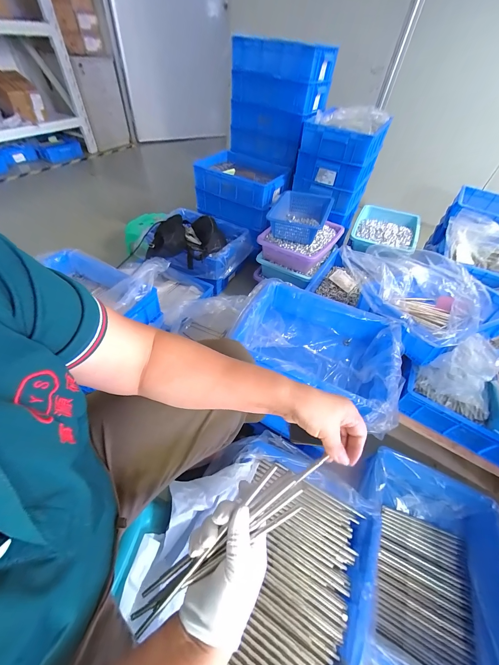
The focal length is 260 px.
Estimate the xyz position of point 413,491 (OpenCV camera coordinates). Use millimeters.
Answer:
(474, 463, 744)

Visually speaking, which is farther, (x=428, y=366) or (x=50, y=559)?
(x=428, y=366)

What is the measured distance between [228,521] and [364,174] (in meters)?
1.323

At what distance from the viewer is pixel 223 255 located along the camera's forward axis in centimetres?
111.2

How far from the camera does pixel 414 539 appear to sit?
2.240 feet

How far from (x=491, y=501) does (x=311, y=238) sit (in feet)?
3.168

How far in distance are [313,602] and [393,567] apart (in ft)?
1.024

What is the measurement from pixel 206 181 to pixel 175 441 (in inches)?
48.88

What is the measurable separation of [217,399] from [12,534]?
0.677ft

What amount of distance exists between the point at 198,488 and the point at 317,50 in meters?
1.600

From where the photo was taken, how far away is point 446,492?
71.1 centimetres

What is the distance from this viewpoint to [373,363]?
707 millimetres

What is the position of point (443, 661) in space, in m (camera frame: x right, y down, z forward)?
(0.402, 0.680, 0.530)

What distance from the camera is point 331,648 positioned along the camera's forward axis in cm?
42.6

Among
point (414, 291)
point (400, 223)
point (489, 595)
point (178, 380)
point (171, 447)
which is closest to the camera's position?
point (178, 380)

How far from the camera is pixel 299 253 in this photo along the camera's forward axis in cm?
106.0

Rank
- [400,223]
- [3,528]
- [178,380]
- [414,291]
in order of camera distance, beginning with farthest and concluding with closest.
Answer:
1. [400,223]
2. [414,291]
3. [178,380]
4. [3,528]

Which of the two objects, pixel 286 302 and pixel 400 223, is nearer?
pixel 286 302

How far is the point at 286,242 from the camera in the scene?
1.090 m

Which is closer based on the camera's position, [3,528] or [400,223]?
[3,528]

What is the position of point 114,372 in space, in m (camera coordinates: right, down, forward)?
(-0.161, 0.048, 0.305)

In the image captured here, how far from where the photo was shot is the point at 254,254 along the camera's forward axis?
1288 millimetres

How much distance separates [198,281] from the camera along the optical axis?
116.6 centimetres
